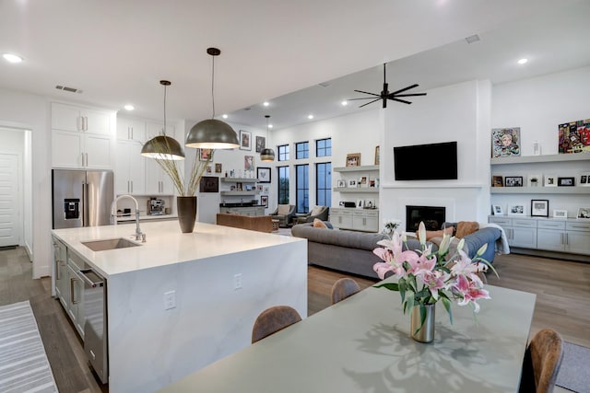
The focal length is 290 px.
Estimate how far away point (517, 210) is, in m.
6.262
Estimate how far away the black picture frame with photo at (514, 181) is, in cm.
623.4
